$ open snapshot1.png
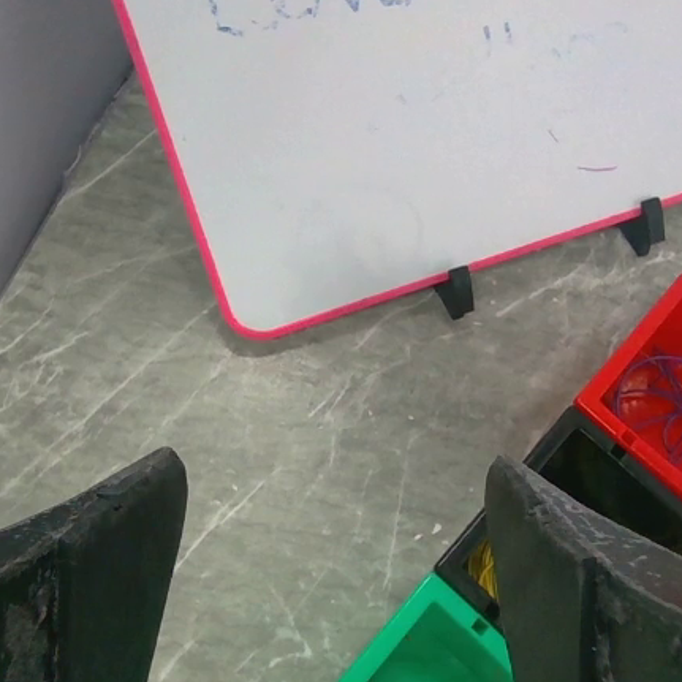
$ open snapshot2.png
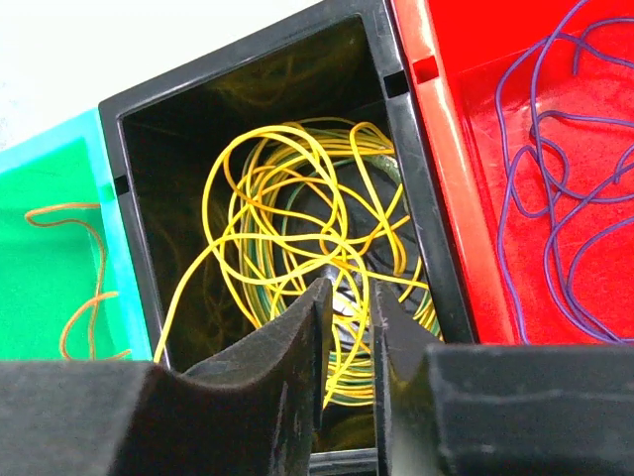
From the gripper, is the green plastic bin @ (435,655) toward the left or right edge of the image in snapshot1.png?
Right
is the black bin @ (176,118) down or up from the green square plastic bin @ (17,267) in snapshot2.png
Up
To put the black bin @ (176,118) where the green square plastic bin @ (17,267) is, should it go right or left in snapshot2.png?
Left
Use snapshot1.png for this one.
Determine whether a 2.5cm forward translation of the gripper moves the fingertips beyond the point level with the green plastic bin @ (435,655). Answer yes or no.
No
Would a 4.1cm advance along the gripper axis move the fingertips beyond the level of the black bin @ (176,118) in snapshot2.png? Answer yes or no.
No
